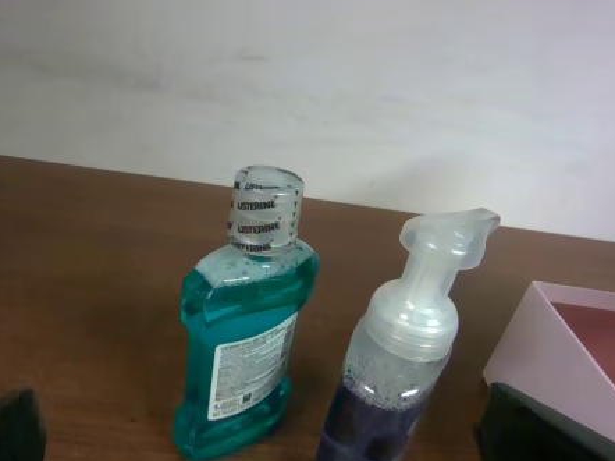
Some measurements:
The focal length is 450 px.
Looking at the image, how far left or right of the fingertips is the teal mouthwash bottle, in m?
left 0.008 m
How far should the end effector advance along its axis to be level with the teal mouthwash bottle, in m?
0.105 m
